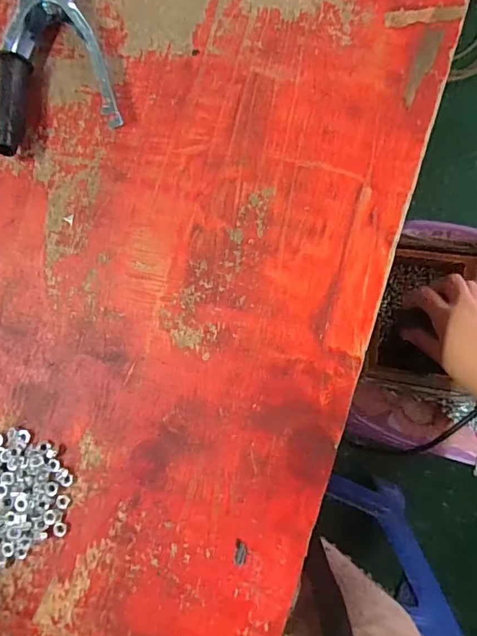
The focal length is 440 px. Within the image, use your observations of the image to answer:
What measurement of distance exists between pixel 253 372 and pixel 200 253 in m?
0.081

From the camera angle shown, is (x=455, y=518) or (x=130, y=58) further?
(x=455, y=518)

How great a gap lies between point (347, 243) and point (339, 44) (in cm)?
13.0

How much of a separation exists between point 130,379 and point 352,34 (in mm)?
261

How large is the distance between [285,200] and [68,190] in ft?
0.463

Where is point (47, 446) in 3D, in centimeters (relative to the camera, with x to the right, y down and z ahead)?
(-11.7, 7.9, 26.9)

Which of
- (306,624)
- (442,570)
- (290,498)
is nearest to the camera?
(290,498)

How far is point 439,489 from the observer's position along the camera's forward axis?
1.047 m

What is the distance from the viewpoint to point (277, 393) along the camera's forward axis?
26.5 centimetres

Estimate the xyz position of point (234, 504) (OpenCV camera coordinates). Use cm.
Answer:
(-0.2, 11.1, 26.4)

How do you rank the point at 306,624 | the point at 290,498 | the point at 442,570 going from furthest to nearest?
the point at 442,570
the point at 306,624
the point at 290,498

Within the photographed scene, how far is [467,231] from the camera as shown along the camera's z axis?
0.562m

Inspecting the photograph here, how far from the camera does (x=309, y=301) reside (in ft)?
0.877

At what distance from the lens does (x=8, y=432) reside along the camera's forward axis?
0.895 feet

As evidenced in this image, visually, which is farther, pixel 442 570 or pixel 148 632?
pixel 442 570

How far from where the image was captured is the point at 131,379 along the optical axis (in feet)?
0.892

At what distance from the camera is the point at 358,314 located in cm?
26.4

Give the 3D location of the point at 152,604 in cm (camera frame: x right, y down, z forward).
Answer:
(-5.1, 16.8, 26.3)

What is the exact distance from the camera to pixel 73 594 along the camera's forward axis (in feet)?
0.869

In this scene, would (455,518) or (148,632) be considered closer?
(148,632)

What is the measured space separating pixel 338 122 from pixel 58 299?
0.210 metres

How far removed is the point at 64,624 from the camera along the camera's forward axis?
264 millimetres

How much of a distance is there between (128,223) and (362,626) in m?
0.351
